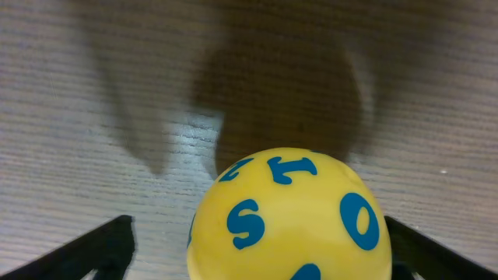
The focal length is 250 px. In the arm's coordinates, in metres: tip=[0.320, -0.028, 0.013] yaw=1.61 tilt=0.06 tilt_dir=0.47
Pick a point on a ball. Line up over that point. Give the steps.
Ball: pixel (289, 222)
Going straight down, the gripper lands at: (247, 186)
Error right in the picture ≈ 0.010 m
Error up in the picture ≈ 0.028 m, after correcting for the viewing angle (in raw pixels, the point is below the landing spot)
Picture right, in the arm's axes = (cos(yaw), sin(yaw)) = (cos(1.61), sin(1.61)) = (-0.039, 0.999)
Picture up, in the arm's axes = (-sin(yaw), cos(yaw)) = (-0.999, -0.039)
Move = error right * picture right + error up * picture up = 0.010 * (-0.039, 0.999) + 0.028 * (-0.999, -0.039) = (-0.028, 0.009) m
Goal = tip + move = (0.320, -0.028) + (-0.028, 0.009) = (0.292, -0.019) m
Length of the move = sqrt((-0.028)^2 + 0.009^2) = 0.029 m
Lined up already (within 0.02 m)? 0.029 >= 0.02, so no
